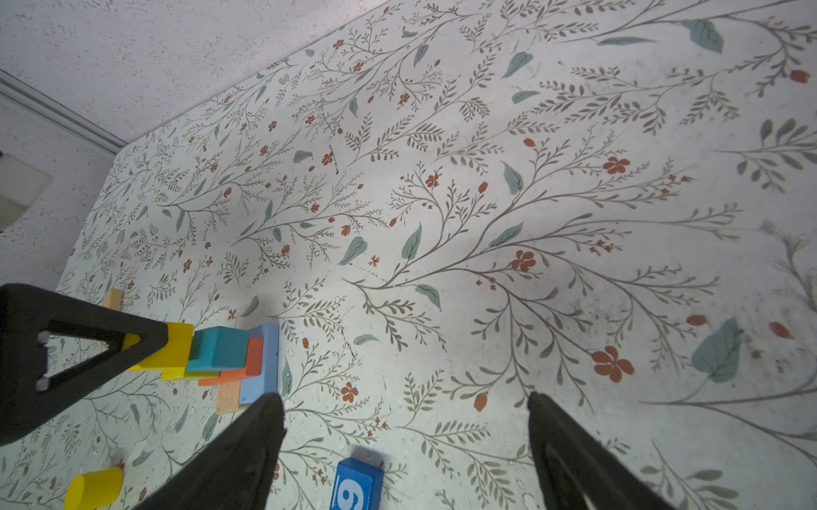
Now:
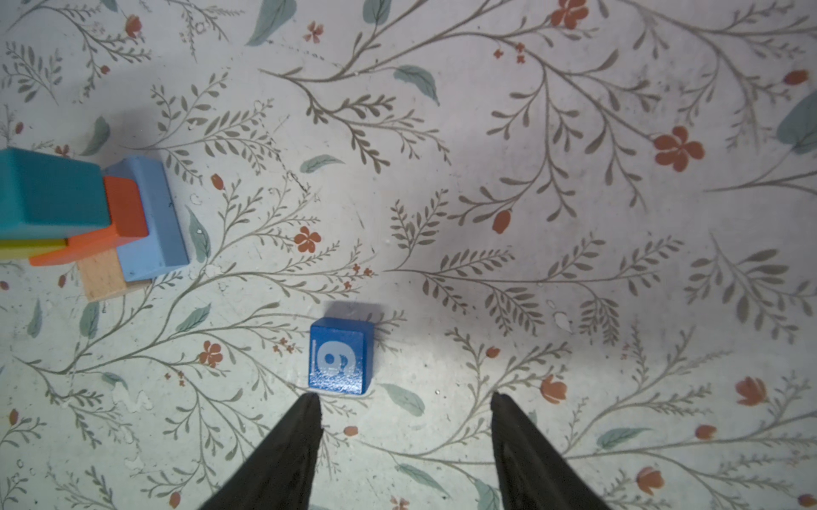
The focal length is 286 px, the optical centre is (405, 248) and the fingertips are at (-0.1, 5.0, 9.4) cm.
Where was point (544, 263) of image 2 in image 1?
[513, 443]
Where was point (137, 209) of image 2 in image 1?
[259, 357]
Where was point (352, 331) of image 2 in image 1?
[364, 474]
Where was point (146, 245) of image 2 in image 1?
[257, 380]
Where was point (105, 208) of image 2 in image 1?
[244, 357]
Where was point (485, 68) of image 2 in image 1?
[471, 291]
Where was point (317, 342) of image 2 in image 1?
[340, 477]
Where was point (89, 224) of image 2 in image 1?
[234, 367]
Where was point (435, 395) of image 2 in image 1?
out of view
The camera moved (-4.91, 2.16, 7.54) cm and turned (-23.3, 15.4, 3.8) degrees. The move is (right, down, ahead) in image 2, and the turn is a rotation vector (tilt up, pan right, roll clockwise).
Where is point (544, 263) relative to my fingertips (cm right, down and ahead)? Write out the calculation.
Same point in image 1: (513, 443)
Lens distortion: small
Corrected for the turn = (513, 443) rotated by (23.3, -15.4, -3.8) degrees = (428, 294)
Disparity in x = 428 - 544 = -116 px
Pixels from centre = 428 - 405 = 23 px
Depth = (focal length × move right - pixels from centre × move ahead) / disparity = (286 × (-4.91) - 23 × 7.54) / (-116) = (-1404.26 - 173.42) / (-116) = -1577.68 / (-116) = 13.6 cm
Right of the camera = (x - centre x) × depth / focal length = (544 - 405) × 13.6 / 286 = 6.6 cm
Down from the camera = (y - centre y) × depth / focal length = (263 - 248) × 13.6 / 286 = 0.7 cm
Offset = (right, down, depth) - fingertips = (6.6, 0.7, 13.6) - (-0.1, 5.0, 9.4) = (6.7, -4.3, 4.2) cm
Would the fingertips close on that exact spot? no
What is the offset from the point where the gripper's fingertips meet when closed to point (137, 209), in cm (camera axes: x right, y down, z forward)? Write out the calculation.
Same point in image 1: (259, 357)
Lens distortion: small, but non-square pixels can throw off triangulation
Depth by eye ≈ 15.0 cm
Right of the camera ≈ -14.1 cm
Down from the camera ≈ -1.9 cm
Offset = (right, down, depth) - fingertips = (-14.1, -1.9, 15.0) - (-0.1, 5.0, 9.4) = (-14.0, -6.9, 5.6) cm
Would the fingertips close on that exact spot? no
